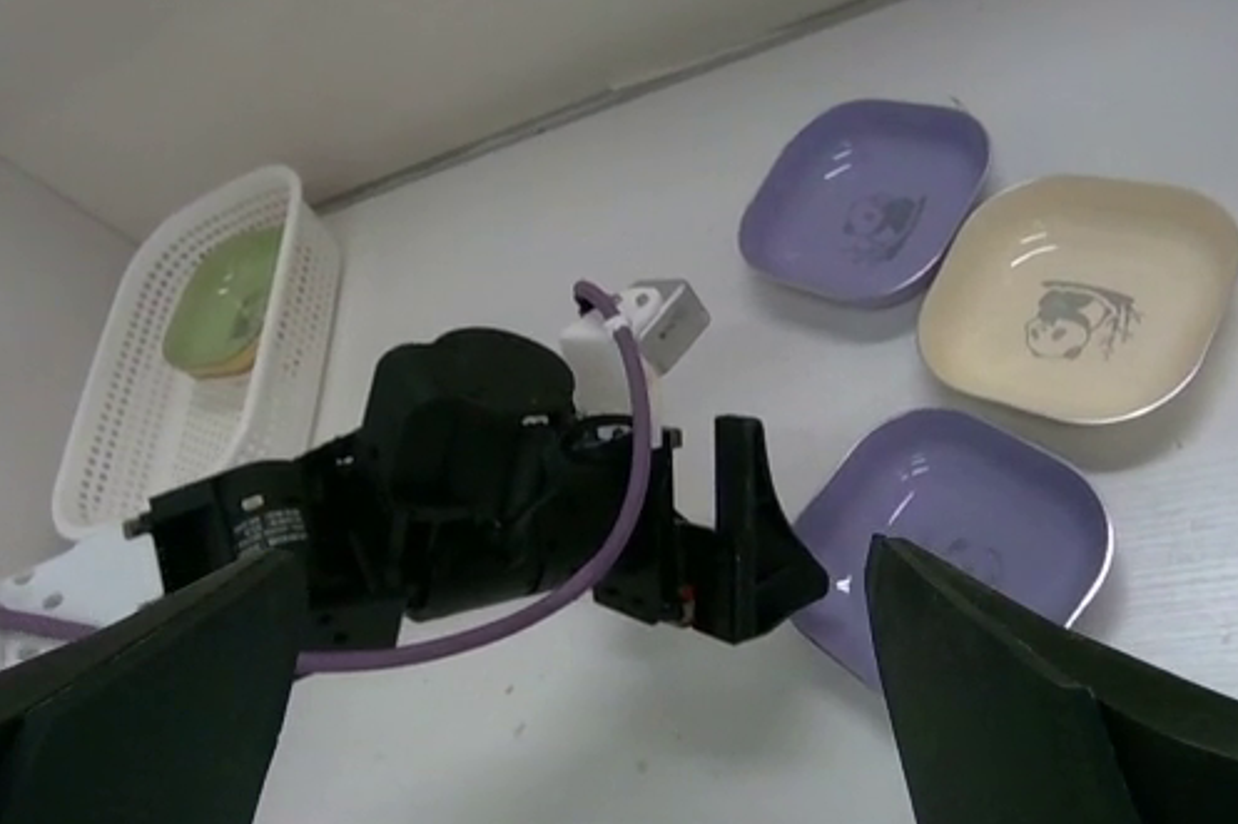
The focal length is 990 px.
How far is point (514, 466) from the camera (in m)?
0.357
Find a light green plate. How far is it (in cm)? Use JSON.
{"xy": [217, 319], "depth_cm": 91.1}
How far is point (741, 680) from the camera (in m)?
0.538
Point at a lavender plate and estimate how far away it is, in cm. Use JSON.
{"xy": [858, 207], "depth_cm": 63.7}
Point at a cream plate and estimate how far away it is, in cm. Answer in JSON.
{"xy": [1074, 304], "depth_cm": 53.7}
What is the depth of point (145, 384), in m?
0.932
